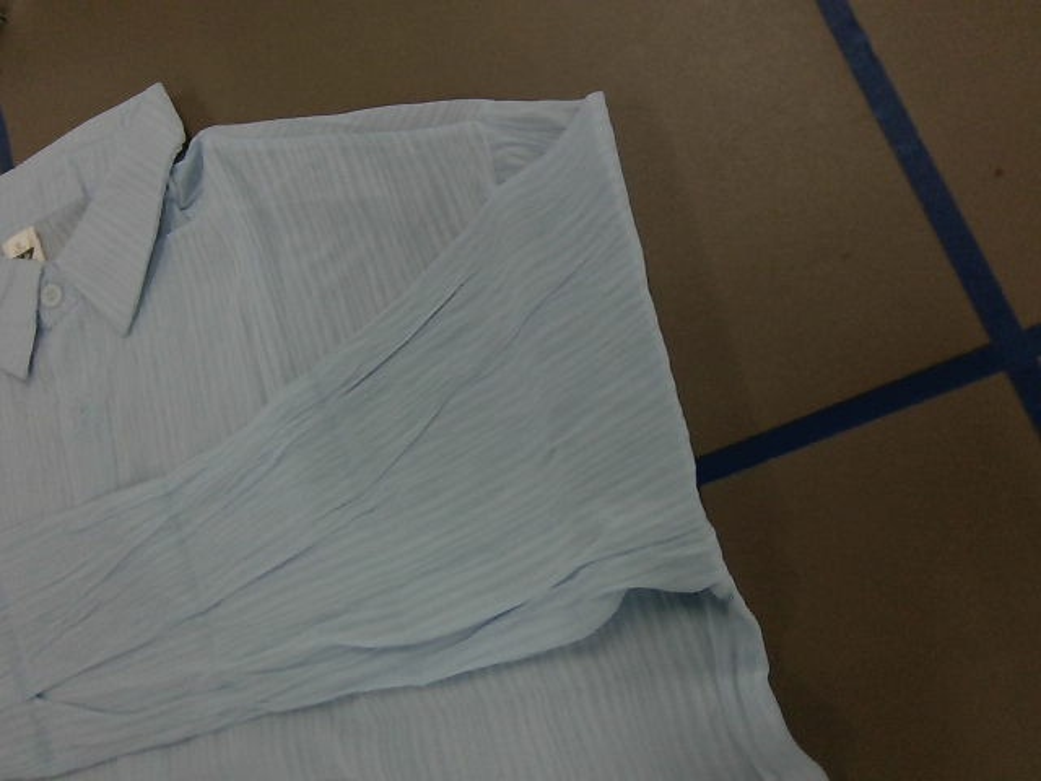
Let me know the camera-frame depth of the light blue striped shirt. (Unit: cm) approx. 33.3 centimeters
